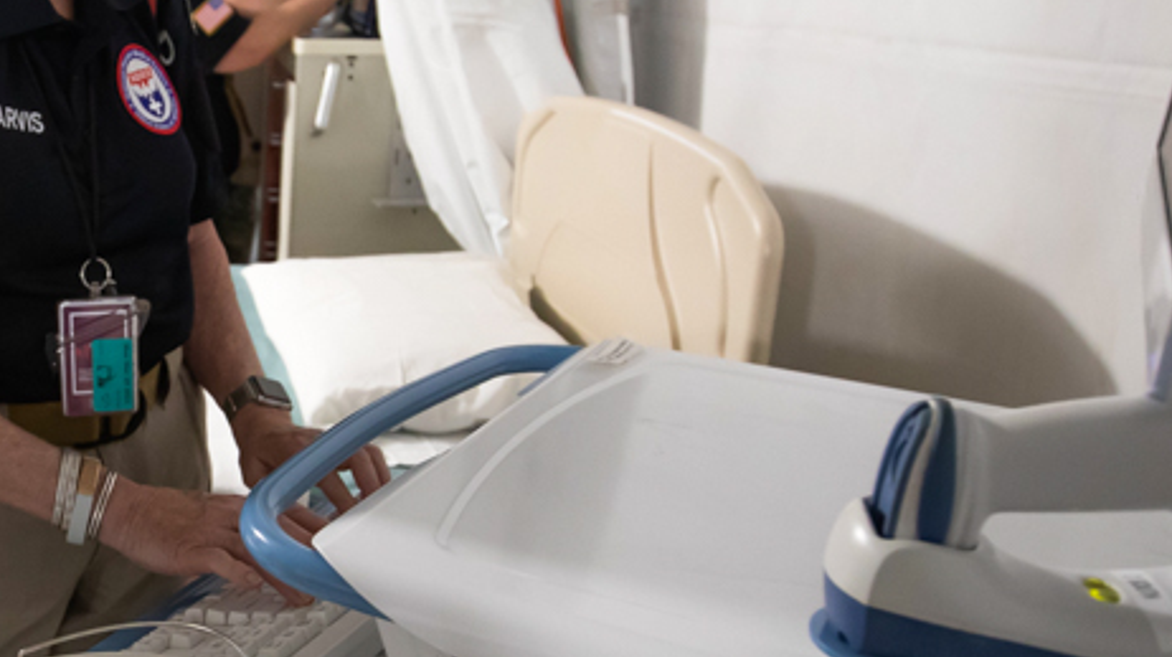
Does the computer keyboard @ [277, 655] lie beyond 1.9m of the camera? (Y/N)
N
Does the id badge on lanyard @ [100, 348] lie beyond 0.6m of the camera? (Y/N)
Y
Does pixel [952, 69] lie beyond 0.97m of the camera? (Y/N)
Y
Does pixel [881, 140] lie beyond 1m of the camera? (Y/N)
Y
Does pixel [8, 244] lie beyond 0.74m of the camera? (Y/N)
Y
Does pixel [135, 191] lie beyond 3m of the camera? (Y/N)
N
